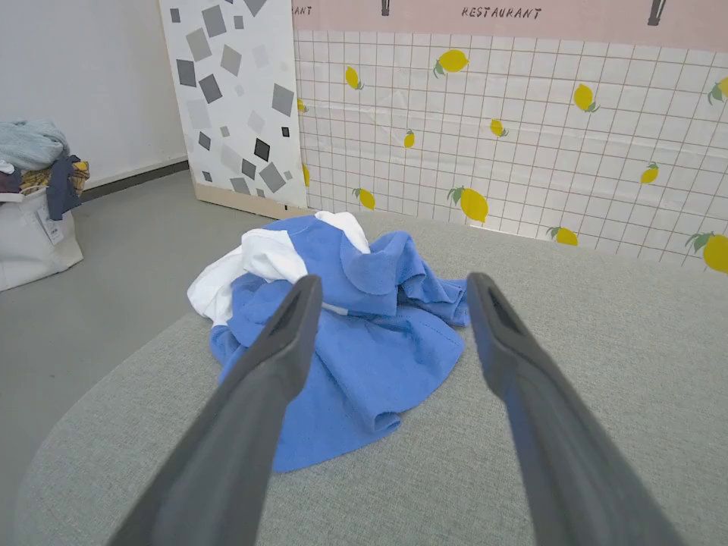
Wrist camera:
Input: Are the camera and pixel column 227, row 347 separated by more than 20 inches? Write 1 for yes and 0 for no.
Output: 0
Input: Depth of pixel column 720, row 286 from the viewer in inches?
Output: 15.3 inches
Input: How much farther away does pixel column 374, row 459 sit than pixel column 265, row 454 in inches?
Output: 6.7 inches
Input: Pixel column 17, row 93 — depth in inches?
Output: 47.5 inches
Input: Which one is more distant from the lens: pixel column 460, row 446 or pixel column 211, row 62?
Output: Pixel column 211, row 62
